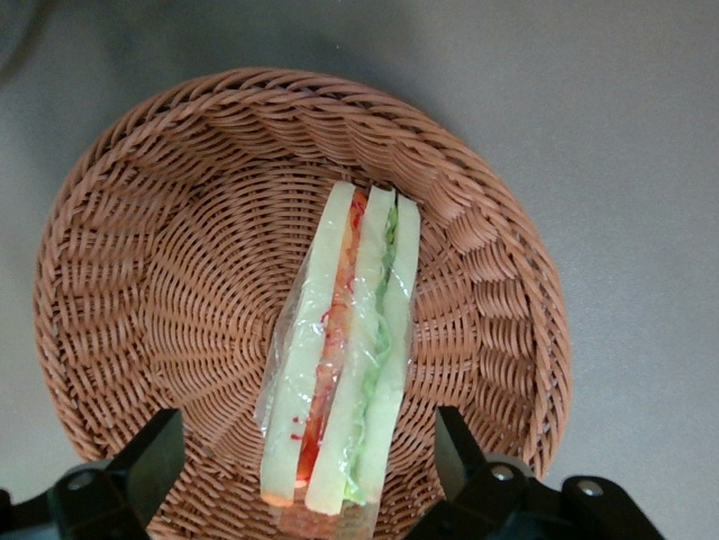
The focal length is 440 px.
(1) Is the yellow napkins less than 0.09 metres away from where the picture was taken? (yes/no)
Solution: This photo doesn't show any yellow napkins.
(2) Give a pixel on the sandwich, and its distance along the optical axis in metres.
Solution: x=343, y=360, 0.169 metres
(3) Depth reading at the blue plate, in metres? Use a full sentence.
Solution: I don't see the blue plate anywhere in the frame.
